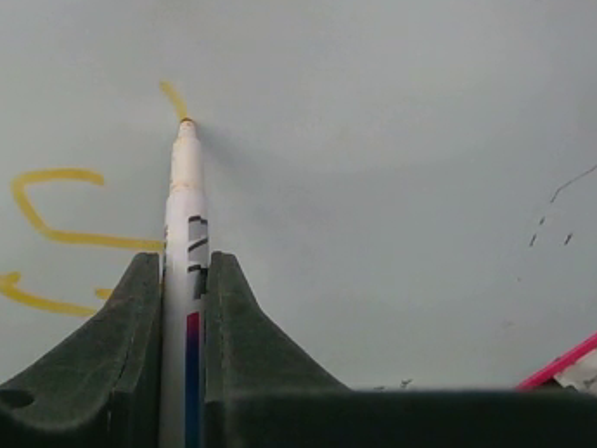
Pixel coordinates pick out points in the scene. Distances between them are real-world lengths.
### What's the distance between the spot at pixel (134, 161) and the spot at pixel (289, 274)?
About 6.1 centimeters

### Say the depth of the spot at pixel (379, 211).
About 21.1 centimeters

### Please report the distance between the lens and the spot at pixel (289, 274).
About 21.1 centimeters

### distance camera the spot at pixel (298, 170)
About 19.6 centimeters

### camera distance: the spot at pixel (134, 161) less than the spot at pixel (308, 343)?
Yes

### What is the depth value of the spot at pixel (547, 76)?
About 20.8 centimeters

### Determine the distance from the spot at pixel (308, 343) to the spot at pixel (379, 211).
About 5.0 centimeters

